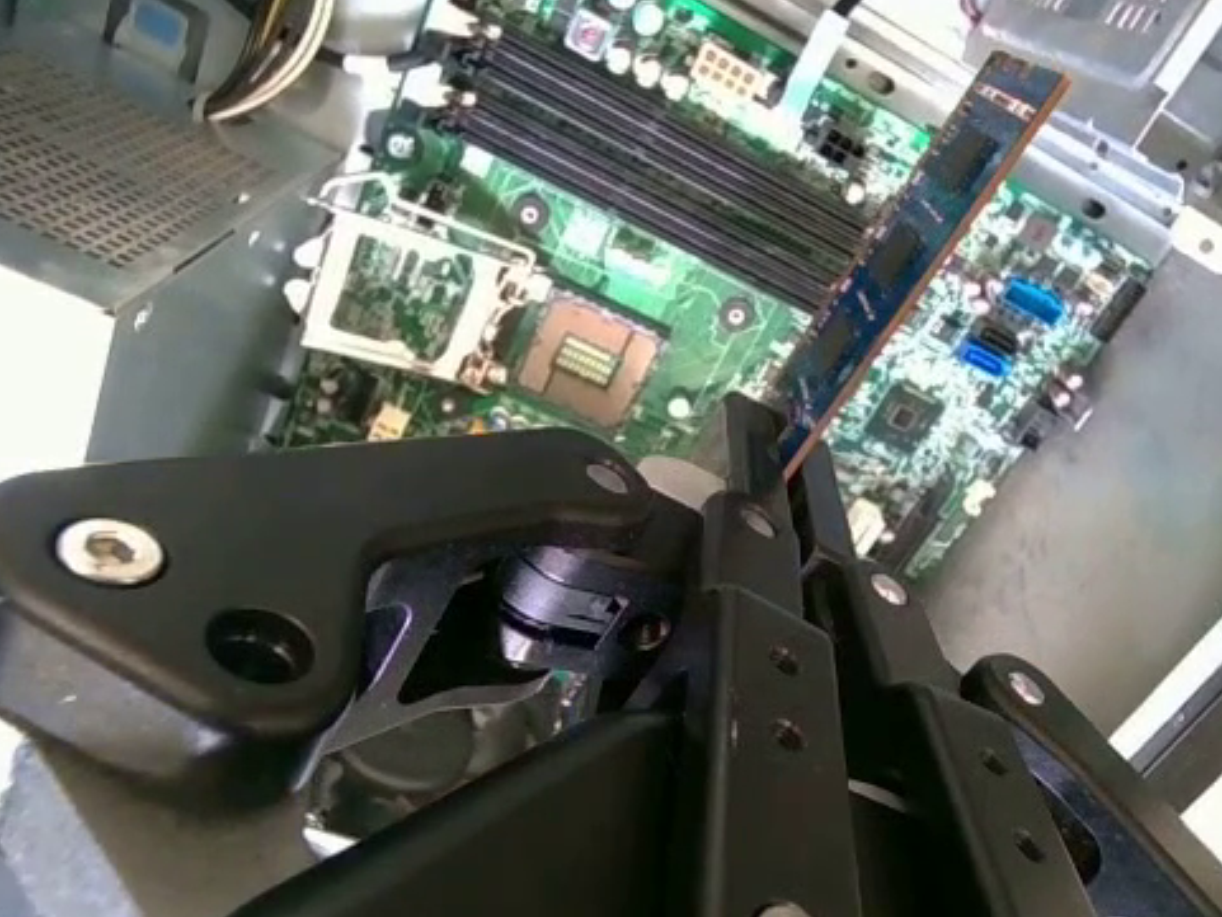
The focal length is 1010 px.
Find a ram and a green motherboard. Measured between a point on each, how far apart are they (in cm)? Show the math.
Ram: pixel (915, 245), depth ≈ 14.2 cm
Green motherboard: pixel (651, 270), depth ≈ 33.2 cm
Offset in the image plane ≈ 6.4 cm
Depth offset = 33.2 − 14.2 = 19.0 cm
Straight-line distance = √(offset in the image plane² + depth offset²) = √(6.4² + 19.0²) = 20.0 cm
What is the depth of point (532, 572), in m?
0.107
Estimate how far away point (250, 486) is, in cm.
8.2
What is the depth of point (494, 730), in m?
0.321
